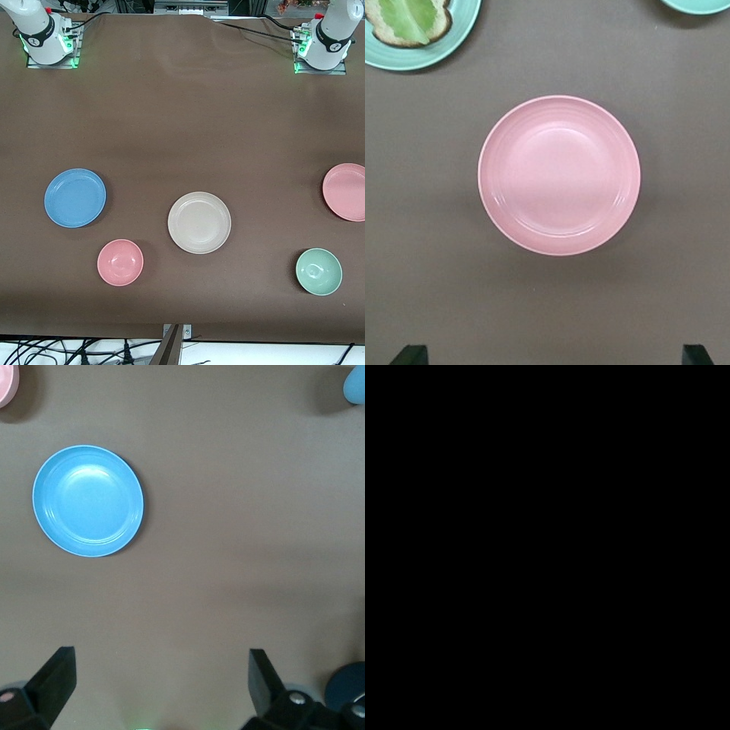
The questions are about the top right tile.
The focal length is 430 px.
how far in front of the tool tip is the pink plate near (560, 174), along the approach
Use cm. Tell me briefly. -> 39.1 cm from the fingertips.
